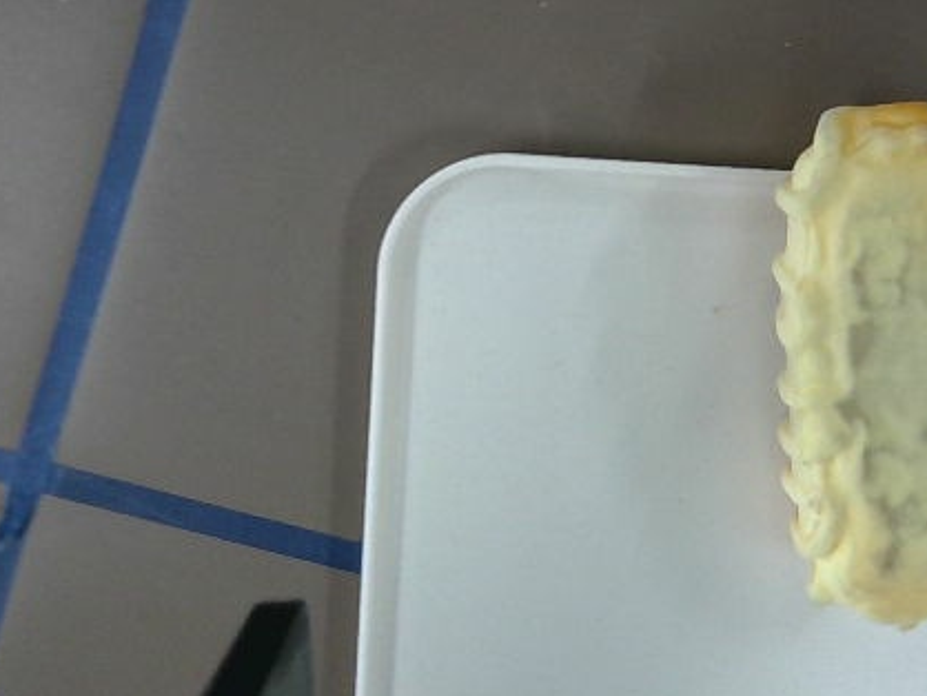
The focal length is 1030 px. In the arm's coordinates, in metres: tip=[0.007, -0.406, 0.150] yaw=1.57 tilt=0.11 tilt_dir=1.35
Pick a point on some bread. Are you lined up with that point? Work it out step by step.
Bread: pixel (908, 333)
Where the gripper would land: (530, 376)
Gap right in the image ≈ 0.097 m
Gap up in the image ≈ 0.017 m
Image right, in the arm's axes = (cos(yaw), sin(yaw)) = (cos(1.57), sin(1.57)) = (0.001, 1.000)
Image up, in the arm's axes = (-sin(yaw), cos(yaw)) = (-1.000, 0.001)
Move = gap right × image right + gap up × image up = 0.097 × (0.001, 1.000) + 0.017 × (-1.000, 0.001) = (-0.017, 0.097) m
Goal = tip + move = (0.007, -0.406) + (-0.017, 0.097) = (-0.010, -0.309) m
Distance to move = √((-0.017)² + 0.097²) = 0.098 m
Lined up (within 0.02 m)? 0.098 ≥ 0.02, so no
